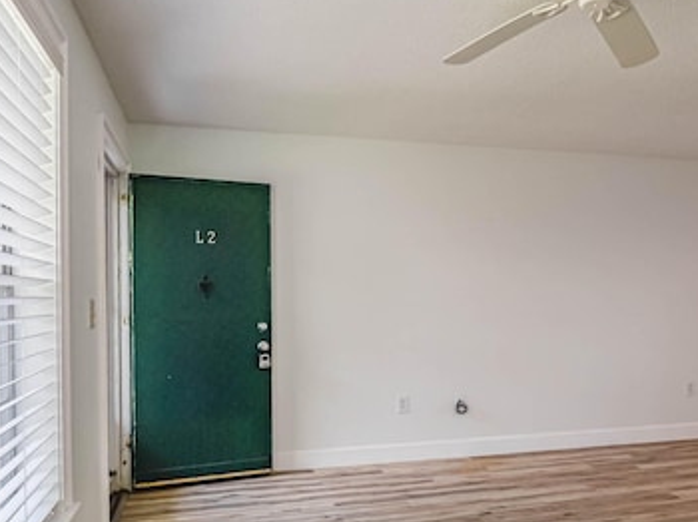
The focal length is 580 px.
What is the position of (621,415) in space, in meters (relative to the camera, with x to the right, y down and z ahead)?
(2.36, 1.34, 4.73)

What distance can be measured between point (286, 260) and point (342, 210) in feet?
1.85

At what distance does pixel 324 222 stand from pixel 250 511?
82.2 inches

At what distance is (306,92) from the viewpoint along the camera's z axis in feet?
11.5

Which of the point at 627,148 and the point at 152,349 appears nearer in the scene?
the point at 152,349

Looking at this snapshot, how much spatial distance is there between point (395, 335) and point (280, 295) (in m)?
0.93

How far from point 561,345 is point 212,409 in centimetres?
282

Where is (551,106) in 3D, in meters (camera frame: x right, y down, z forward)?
(1.29, -0.96, 3.68)

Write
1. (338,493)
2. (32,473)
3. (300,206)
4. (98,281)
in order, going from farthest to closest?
(300,206)
(338,493)
(98,281)
(32,473)

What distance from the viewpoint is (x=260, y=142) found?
14.3 feet

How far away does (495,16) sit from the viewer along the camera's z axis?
8.36ft

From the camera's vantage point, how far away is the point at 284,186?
4.36 metres

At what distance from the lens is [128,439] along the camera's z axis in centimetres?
387

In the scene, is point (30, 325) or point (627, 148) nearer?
point (30, 325)

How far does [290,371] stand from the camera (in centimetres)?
424

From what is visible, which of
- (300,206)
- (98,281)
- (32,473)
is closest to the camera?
(32,473)

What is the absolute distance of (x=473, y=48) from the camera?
2238mm

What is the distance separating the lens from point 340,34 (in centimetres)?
275

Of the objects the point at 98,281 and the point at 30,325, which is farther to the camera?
the point at 98,281

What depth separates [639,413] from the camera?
4.76 meters

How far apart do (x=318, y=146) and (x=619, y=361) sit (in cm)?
308

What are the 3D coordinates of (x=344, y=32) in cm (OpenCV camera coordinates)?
(-1, -101, 273)

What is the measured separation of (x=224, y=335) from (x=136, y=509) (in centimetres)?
123
